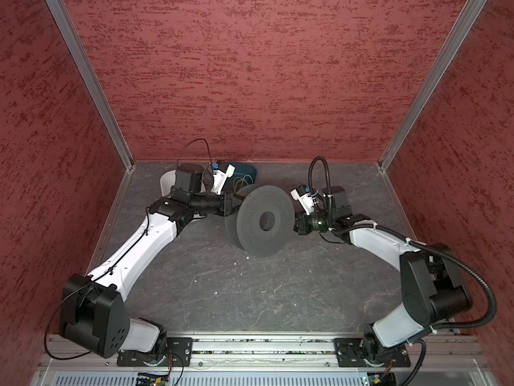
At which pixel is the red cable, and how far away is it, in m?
(342, 272), 0.916 m
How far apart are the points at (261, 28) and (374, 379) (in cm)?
105.7
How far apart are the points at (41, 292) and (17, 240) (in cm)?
17.8
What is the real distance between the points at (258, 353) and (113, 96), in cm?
101.4
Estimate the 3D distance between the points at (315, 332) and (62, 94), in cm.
106.0
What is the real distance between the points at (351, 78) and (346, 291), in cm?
73.1
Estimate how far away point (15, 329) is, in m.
0.666
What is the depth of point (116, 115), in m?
1.090
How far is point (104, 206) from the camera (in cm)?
107.8
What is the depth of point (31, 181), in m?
0.706
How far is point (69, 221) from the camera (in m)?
0.863
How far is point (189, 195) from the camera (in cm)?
62.5
